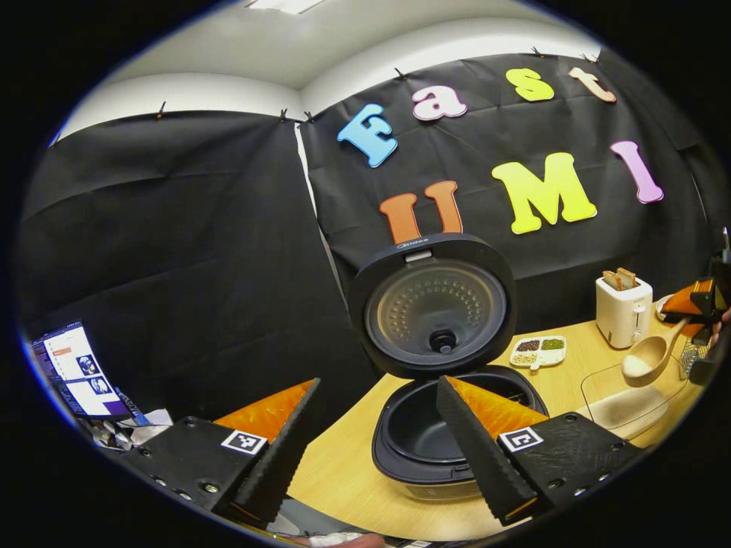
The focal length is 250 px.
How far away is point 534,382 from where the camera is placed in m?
0.367

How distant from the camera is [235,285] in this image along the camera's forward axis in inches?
30.32

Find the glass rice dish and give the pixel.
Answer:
(624, 396)

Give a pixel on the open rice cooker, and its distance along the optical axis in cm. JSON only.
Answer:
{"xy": [445, 438], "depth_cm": 27.0}

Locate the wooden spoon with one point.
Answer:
(648, 356)

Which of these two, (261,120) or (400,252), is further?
(261,120)

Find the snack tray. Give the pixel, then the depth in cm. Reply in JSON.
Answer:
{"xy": [538, 348], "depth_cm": 47.2}

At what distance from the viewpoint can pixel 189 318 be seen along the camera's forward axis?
24.90 inches

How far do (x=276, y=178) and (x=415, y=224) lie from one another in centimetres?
62.4

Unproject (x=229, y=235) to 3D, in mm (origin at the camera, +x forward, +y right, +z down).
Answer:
(767, -490, -156)

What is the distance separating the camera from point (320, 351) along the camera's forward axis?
0.973 meters

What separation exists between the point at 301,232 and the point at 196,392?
32.68 inches

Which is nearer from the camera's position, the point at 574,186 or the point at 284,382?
the point at 574,186

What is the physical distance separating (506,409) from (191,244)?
0.893 metres

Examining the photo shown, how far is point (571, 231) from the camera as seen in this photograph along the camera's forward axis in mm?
554

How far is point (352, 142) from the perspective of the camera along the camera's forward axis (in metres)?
0.933

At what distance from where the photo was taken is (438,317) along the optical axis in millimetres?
316

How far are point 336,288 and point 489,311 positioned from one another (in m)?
0.848

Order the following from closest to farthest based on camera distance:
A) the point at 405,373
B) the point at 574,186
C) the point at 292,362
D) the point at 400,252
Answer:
1. the point at 400,252
2. the point at 405,373
3. the point at 574,186
4. the point at 292,362

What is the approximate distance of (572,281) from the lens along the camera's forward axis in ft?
1.878

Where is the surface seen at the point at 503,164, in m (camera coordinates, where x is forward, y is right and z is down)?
(0.648, 0.458, -0.426)
